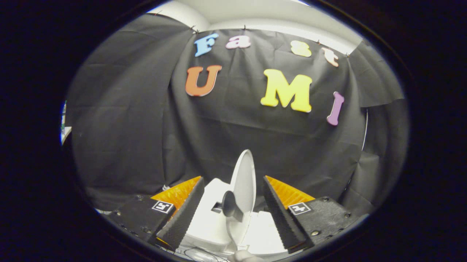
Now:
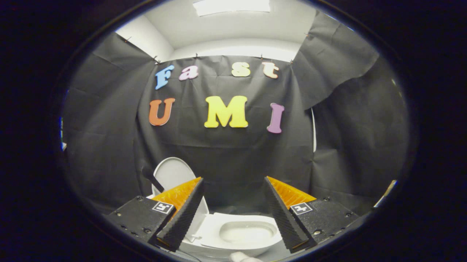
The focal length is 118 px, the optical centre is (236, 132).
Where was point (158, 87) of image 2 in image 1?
[199, 54]
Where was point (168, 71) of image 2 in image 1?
[211, 39]
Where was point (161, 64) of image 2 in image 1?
[200, 33]
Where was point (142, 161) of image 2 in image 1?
[172, 137]
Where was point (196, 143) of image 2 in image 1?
[246, 122]
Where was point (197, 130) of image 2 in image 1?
[249, 106]
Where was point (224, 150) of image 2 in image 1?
[278, 134]
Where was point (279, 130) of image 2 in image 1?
[336, 122]
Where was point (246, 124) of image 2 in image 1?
[309, 109]
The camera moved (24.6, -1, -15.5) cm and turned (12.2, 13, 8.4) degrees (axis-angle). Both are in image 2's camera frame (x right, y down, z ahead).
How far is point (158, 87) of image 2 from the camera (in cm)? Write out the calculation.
Match in image 1: (199, 54)
Lens distortion: too large to triangulate
Depth by eye ≈ 107.1 cm
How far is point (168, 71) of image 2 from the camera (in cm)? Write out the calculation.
Match in image 1: (211, 39)
Lens distortion: too large to triangulate
Depth by eye ≈ 109.5 cm
